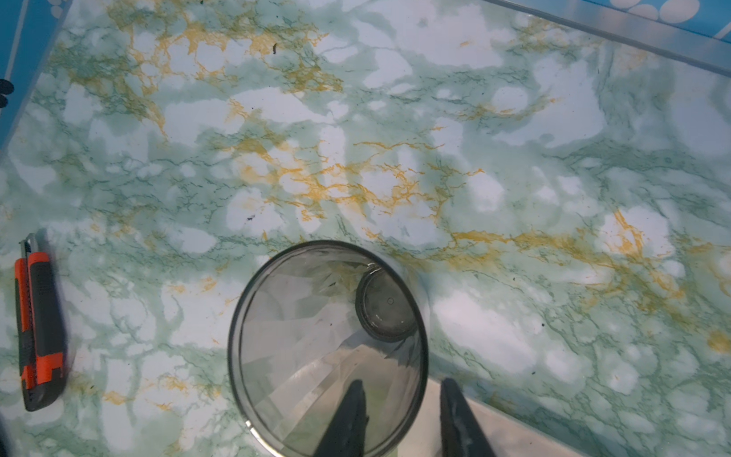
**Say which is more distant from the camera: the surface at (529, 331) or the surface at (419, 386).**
The surface at (529, 331).

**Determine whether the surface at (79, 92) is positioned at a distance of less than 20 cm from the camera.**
No.

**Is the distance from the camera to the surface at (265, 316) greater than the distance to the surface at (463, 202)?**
No.

